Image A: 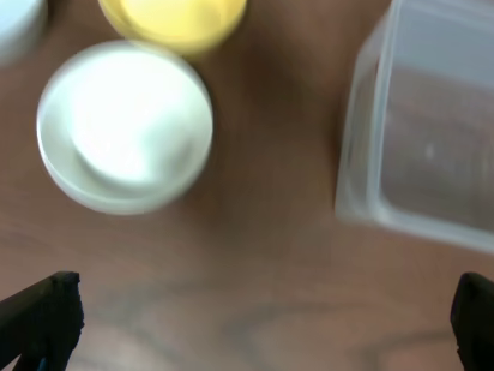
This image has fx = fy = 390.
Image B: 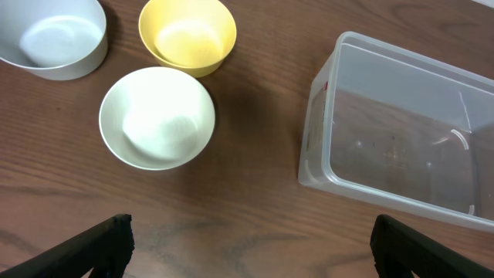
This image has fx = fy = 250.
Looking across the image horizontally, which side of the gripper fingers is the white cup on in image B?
left
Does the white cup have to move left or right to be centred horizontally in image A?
right
